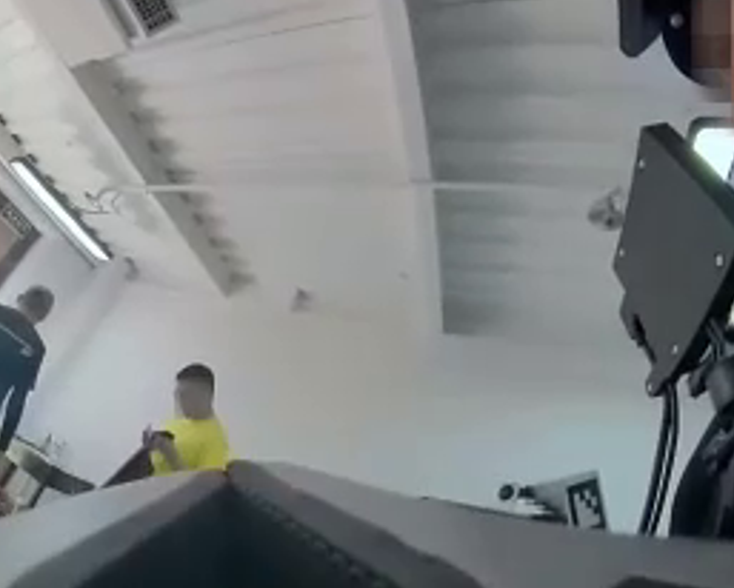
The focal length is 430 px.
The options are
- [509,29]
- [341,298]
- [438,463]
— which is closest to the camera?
[509,29]

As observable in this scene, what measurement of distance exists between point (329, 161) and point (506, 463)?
125.20 inches

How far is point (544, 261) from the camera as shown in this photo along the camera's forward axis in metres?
3.872

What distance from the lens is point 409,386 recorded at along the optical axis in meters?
4.643

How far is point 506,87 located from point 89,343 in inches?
238.59

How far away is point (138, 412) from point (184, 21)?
439.7cm

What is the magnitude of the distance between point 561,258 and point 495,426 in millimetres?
1699

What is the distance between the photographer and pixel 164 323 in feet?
18.173

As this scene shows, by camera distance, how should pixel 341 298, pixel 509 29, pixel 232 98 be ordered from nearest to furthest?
pixel 509 29 → pixel 232 98 → pixel 341 298

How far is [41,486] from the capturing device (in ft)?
11.651

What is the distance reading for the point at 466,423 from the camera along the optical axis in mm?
4346

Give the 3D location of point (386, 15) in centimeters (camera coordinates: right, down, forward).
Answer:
(17.5, -147.2, 207.9)

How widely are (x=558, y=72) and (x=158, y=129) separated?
10.867 feet

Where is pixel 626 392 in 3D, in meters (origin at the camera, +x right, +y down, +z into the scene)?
(2.615, 0.998, 4.265)

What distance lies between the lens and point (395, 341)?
4.989 metres

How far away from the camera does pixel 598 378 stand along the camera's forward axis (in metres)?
4.400

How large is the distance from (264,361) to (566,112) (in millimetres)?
3955

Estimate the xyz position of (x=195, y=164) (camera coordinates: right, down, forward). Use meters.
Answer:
(-1.633, -1.273, 3.836)

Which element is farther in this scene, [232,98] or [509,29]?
[232,98]

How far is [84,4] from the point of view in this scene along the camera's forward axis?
77.12 inches

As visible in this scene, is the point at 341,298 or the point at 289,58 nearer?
the point at 289,58

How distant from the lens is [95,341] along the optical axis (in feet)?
17.992
